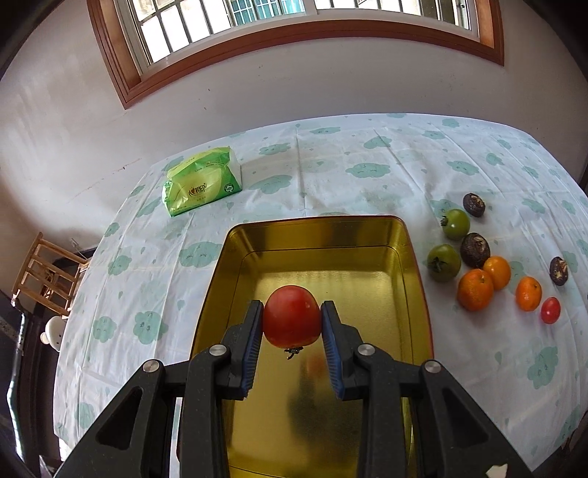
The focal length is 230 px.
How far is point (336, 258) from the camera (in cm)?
23.9
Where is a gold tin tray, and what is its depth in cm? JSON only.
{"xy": [290, 428], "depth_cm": 14.4}
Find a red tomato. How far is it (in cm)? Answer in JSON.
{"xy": [290, 311], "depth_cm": 10.2}
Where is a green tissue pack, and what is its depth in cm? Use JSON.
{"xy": [207, 176], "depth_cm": 32.5}
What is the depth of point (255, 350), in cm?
8.8
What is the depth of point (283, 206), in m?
0.309
